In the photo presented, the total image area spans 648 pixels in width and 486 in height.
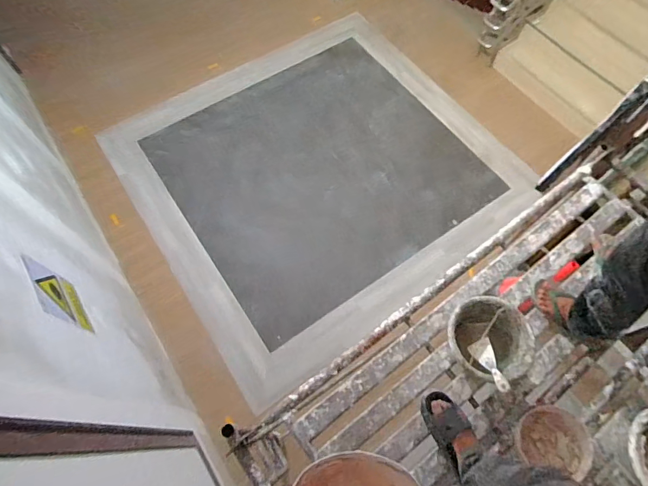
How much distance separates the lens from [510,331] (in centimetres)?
126.4

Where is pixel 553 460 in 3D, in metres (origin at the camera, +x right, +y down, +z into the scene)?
(0.685, 0.649, 1.207)

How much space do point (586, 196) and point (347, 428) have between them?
4.424 feet

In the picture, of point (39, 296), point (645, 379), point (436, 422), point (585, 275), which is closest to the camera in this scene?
point (436, 422)

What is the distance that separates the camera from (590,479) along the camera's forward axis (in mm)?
1196

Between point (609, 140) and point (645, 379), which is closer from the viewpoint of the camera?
point (645, 379)

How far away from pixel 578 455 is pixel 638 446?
7.09 inches

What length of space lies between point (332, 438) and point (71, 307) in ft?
4.477

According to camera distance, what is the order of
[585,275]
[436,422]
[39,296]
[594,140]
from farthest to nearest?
[594,140] → [39,296] → [585,275] → [436,422]

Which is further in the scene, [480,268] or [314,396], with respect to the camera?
[480,268]

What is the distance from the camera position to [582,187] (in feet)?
5.550

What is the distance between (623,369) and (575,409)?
0.822 ft

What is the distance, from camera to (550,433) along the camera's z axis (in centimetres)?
124.9

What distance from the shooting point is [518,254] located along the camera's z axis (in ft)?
4.995

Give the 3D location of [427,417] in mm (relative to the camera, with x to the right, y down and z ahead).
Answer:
(317, 536, 1240)

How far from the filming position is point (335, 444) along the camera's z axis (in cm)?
122.8

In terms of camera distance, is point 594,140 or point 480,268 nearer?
point 480,268

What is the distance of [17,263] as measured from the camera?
5.148 ft

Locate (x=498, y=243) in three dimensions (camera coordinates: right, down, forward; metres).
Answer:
(0.674, 0.004, 1.567)

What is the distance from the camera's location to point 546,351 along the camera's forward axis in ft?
4.463

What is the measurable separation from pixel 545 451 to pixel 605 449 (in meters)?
0.204

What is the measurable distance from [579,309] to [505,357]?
0.304 meters

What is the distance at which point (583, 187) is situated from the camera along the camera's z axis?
5.563ft
